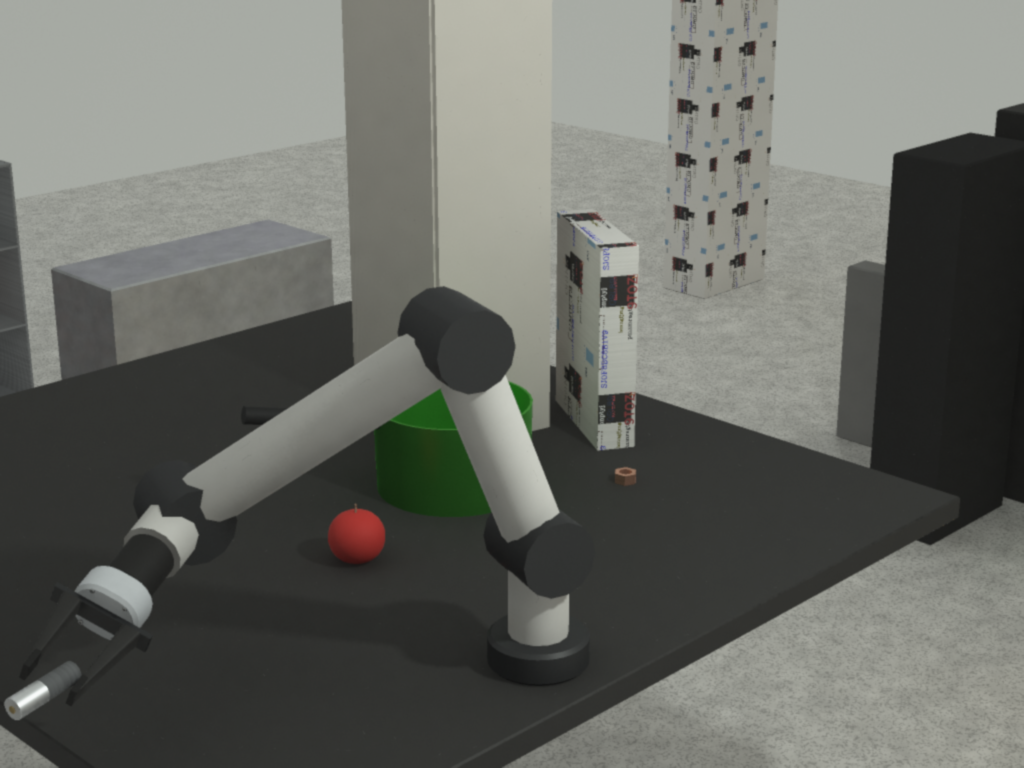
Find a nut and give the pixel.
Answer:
[625, 476]

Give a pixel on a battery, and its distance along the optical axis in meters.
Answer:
(42, 690), 1.500 meters

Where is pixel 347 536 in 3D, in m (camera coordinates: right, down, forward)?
(-0.185, 0.172, 1.952)

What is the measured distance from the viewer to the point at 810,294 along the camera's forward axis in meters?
5.58

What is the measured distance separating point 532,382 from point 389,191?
12.69 inches

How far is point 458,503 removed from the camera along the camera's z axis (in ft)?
6.89

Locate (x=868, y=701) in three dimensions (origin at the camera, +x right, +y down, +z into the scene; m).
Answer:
(0.655, 0.583, 3.178)

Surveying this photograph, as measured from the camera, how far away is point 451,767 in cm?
158.5

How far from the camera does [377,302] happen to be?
2.37 metres

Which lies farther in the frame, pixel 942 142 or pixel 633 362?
pixel 942 142

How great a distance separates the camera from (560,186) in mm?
6978

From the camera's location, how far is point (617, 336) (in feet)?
7.41

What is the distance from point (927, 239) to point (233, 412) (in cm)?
175.5

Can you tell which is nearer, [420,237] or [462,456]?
[462,456]

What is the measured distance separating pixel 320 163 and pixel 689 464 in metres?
5.33

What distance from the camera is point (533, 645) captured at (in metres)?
1.73

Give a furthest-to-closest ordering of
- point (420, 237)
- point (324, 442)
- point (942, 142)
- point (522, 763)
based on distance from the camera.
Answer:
point (942, 142) > point (522, 763) > point (420, 237) > point (324, 442)

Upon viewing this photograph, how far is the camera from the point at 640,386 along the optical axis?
15.636ft

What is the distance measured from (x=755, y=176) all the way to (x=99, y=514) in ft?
12.37
